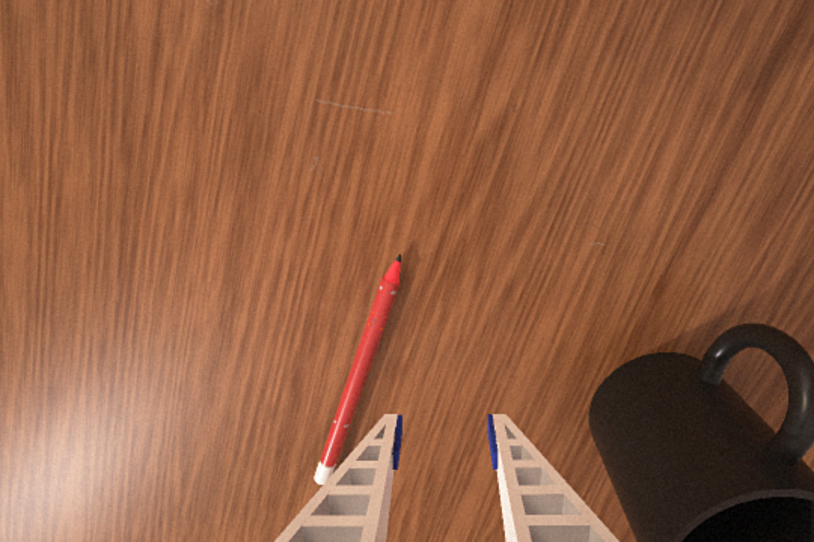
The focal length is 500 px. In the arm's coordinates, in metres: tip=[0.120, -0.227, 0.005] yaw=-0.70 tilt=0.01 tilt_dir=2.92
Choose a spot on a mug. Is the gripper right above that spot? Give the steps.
Mug: pixel (716, 449)
Going straight down, the gripper lands at: (446, 321)
Error right in the image ≈ 0.097 m
Error up in the image ≈ -0.019 m
Image right, in the arm's axes = (cos(yaw), sin(yaw)) = (cos(-0.70), sin(-0.70)) = (0.765, -0.644)
Image up, in the arm's axes = (-sin(yaw), cos(yaw)) = (0.644, 0.765)
Move = error right * image right + error up * image up = 0.097 * (0.765, -0.644) + (-0.019) * (0.644, 0.765) = (0.062, -0.077) m
New position = tip + move = (0.120, -0.227) + (0.062, -0.077) = (0.182, -0.304) m
Length of the move = sqrt(0.062^2 + (-0.077)^2) = 0.099 m
Lined up (within 0.02 m)? 0.099 >= 0.02, so no
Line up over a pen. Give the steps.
Pen: pixel (359, 371)
Going straight down, the gripper lands at: (446, 321)
Error right in the image ≈ -0.042 m
Error up in the image ≈ -0.022 m
Image right, in the arm's axes = (cos(yaw), sin(yaw)) = (cos(-0.70), sin(-0.70)) = (0.765, -0.644)
Image up, in the arm's axes = (-sin(yaw), cos(yaw)) = (0.644, 0.765)
Move = error right * image right + error up * image up = -0.042 * (0.765, -0.644) + (-0.022) * (0.644, 0.765) = (-0.046, 0.010) m
New position = tip + move = (0.120, -0.227) + (-0.046, 0.010) = (0.074, -0.217) m
Length of the move = sqrt((-0.046)^2 + 0.010^2) = 0.047 m
Lined up before moving (within 0.02 m)? 0.047 >= 0.02, so no
